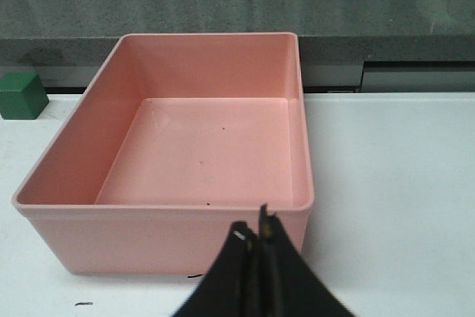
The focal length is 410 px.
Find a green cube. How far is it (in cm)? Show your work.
Location: (17, 94)
Endpoints: (9, 73), (28, 119)
Span in pixels = √((28 − 9)² + (119 − 73)²) = 50 px
Physical span ≈ 7.2 cm
Distance from the camera = focal length × physical span ÷ span in pixels = 410 × 7.2 ÷ 50 = 59.0 cm
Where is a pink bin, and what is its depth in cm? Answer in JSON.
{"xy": [184, 136], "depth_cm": 54.1}
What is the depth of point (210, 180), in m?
0.474
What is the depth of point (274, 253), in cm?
9.2
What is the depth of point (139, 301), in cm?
36.3
